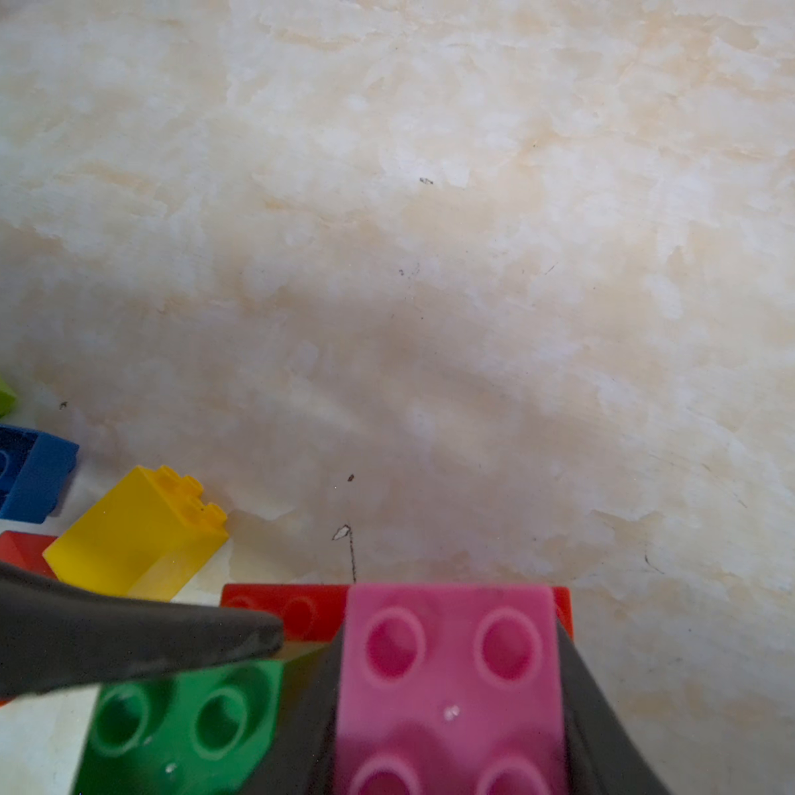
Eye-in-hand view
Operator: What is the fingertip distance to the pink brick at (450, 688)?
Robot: The pink brick at (450, 688) is 3.3 centimeters away.
